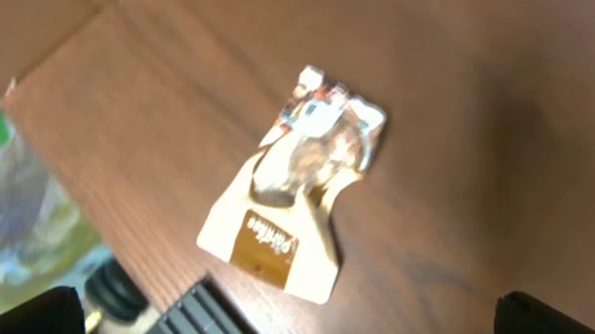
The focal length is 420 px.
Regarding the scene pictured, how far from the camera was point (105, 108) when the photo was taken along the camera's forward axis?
1.652 ft

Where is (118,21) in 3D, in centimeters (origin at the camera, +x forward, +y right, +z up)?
(52.5, -22.8, 18.5)

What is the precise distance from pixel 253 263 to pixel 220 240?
4.7 centimetres

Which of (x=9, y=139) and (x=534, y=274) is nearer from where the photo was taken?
(x=534, y=274)

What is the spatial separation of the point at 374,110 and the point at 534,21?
0.222m

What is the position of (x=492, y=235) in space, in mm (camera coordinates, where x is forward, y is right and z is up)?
(435, 201, -70)

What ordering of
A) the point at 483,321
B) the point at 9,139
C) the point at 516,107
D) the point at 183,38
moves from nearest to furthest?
the point at 483,321, the point at 516,107, the point at 183,38, the point at 9,139

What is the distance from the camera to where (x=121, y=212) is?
47.7 cm

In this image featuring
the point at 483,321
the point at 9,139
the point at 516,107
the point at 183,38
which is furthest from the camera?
the point at 9,139

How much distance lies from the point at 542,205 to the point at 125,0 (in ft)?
1.789

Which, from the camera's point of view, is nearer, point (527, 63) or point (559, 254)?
point (559, 254)

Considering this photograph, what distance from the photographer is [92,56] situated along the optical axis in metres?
0.519

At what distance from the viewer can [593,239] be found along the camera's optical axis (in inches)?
16.72

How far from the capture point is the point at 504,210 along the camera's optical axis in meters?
0.438

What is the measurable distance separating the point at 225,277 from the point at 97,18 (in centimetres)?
36.5

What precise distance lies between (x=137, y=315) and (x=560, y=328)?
1299mm

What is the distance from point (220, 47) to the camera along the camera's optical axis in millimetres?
504

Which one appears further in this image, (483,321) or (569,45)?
(569,45)

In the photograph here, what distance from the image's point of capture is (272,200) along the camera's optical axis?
435mm

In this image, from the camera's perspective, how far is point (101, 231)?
0.476 meters

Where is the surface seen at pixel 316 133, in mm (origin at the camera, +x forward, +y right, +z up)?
(445, 20, 36)

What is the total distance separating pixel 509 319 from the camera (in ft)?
0.295

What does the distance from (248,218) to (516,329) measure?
36.3 centimetres
